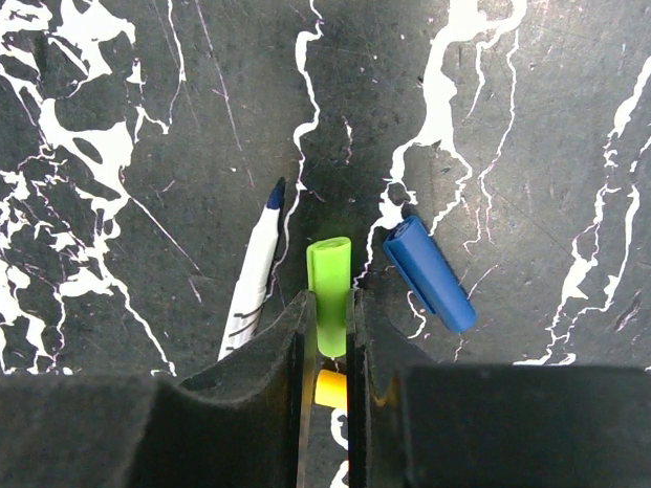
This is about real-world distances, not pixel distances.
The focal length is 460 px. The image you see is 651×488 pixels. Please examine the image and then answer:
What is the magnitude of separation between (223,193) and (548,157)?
9.7 centimetres

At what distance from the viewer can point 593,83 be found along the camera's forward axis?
11.7cm

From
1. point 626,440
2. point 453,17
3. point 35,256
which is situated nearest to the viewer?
point 626,440

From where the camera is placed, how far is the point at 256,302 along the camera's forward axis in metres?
0.151

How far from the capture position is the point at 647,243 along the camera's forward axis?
0.135 meters

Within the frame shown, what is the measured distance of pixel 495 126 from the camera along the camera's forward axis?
0.125 metres

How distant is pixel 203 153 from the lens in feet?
0.453

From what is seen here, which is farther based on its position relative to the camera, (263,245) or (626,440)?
(263,245)

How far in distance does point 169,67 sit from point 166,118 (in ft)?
0.047

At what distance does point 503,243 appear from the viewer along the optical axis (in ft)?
0.460

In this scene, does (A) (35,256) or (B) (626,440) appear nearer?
(B) (626,440)

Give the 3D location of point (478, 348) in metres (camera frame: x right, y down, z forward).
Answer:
(0.055, 0.037, 0.159)

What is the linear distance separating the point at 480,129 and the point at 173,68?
3.42 inches

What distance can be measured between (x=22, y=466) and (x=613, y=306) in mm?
164

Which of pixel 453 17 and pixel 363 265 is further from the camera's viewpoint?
pixel 363 265

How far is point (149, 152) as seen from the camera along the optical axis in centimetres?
14.0

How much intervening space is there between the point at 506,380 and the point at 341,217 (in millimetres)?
111

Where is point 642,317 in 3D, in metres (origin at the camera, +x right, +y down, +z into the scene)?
(0.108, 0.025, 0.147)

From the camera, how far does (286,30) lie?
0.120 metres

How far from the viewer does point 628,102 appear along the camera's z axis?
0.118m

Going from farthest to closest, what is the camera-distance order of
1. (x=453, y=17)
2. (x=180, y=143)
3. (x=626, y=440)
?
(x=180, y=143) > (x=453, y=17) > (x=626, y=440)

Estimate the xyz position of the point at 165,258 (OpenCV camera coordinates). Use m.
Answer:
(-0.053, 0.005, 0.156)

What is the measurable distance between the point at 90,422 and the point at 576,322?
15.6cm
